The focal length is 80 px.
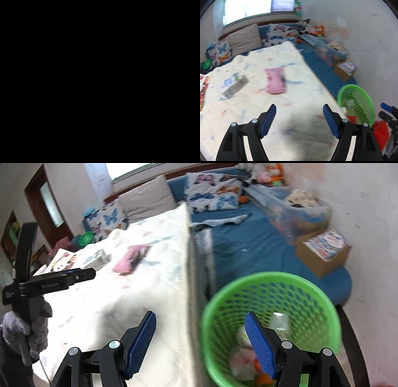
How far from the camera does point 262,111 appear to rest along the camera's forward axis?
20.5 cm

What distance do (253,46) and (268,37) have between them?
1.044 feet

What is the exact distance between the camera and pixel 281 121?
19.3 centimetres

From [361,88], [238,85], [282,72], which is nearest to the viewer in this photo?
[238,85]

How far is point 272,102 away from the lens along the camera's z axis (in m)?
0.230

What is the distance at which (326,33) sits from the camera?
108.4cm

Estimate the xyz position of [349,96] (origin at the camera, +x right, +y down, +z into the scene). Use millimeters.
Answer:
(317, 99, 417)

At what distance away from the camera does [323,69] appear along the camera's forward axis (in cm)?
86.2

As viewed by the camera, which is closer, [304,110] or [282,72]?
[304,110]

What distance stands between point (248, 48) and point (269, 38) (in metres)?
0.424

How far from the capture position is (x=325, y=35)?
3.661 feet

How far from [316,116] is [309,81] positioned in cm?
13.5

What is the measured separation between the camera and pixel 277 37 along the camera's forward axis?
47.34 inches

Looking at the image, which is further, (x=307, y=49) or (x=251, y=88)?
(x=307, y=49)

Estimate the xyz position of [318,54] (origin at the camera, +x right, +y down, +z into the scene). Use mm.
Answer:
(265, -366, 1035)

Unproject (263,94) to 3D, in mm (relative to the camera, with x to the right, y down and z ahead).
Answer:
(-121, 45, 245)

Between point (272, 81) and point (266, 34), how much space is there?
1351 mm

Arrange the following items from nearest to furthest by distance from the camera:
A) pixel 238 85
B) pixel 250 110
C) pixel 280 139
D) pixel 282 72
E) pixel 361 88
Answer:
pixel 280 139 < pixel 250 110 < pixel 238 85 < pixel 282 72 < pixel 361 88

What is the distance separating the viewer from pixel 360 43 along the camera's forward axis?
0.633 m

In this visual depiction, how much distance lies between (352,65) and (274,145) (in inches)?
42.46

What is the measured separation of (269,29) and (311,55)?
0.912m

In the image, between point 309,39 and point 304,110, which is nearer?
point 304,110

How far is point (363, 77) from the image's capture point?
0.718 m
